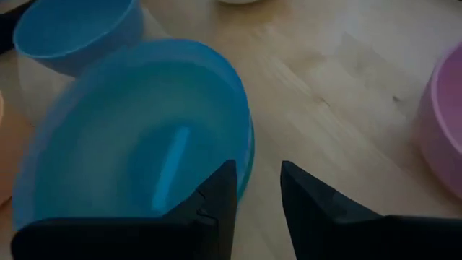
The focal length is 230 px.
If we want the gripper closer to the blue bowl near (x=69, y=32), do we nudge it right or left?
left
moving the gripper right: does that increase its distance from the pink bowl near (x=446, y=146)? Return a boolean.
false
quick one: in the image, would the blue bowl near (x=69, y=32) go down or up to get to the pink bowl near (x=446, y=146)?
down
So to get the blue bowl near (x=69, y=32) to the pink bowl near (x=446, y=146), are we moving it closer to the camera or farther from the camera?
closer
